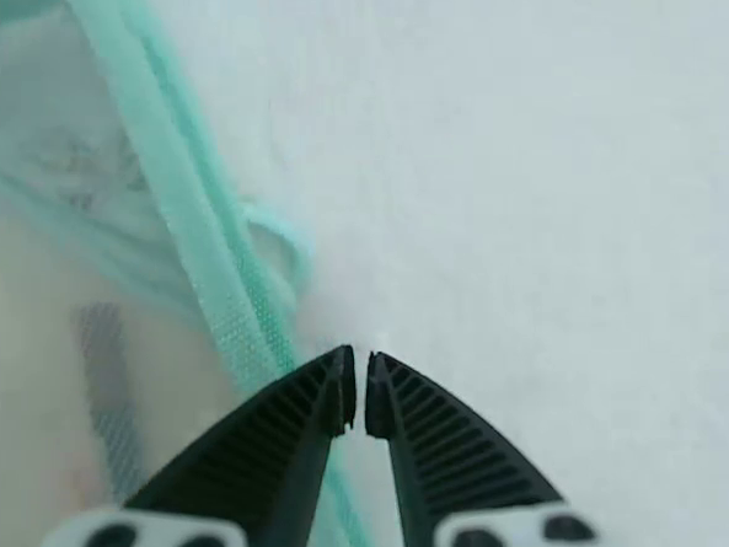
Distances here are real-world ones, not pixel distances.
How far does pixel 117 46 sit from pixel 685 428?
0.185 meters

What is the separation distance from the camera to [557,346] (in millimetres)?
150

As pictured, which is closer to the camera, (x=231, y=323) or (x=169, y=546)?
(x=169, y=546)

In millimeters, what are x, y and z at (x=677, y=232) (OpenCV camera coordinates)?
(82, -11, 142)

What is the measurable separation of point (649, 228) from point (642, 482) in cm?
7.1

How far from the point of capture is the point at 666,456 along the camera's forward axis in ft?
0.494

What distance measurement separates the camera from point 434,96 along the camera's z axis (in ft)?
0.476

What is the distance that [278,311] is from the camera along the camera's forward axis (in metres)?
0.153

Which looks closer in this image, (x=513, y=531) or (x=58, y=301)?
(x=513, y=531)

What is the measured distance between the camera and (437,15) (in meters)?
0.142

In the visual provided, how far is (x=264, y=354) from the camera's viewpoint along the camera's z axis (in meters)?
0.152

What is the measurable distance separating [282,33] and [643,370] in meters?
0.132

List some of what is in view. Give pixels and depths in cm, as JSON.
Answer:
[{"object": "pouch", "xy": [216, 285], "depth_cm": 15.5}]

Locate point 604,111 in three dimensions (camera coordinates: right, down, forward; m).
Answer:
(0.062, -0.042, 0.141)

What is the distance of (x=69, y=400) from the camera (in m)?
0.172

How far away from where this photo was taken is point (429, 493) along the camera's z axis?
8.6 centimetres

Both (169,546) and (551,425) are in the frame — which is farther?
(551,425)

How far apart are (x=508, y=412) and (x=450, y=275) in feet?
0.138
